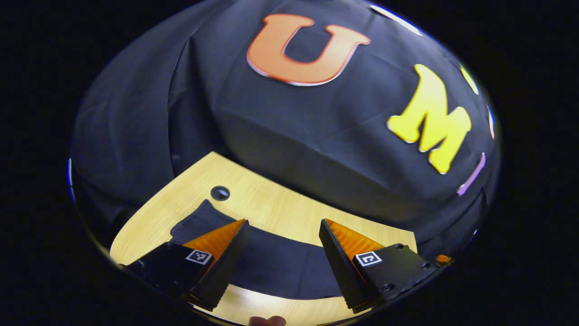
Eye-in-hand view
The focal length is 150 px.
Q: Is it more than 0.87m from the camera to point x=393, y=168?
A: Nope
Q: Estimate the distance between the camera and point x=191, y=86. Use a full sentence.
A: The camera sees point x=191, y=86 at a depth of 0.355m.
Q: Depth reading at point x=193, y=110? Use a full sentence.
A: The image puts point x=193, y=110 at a depth of 0.418m.
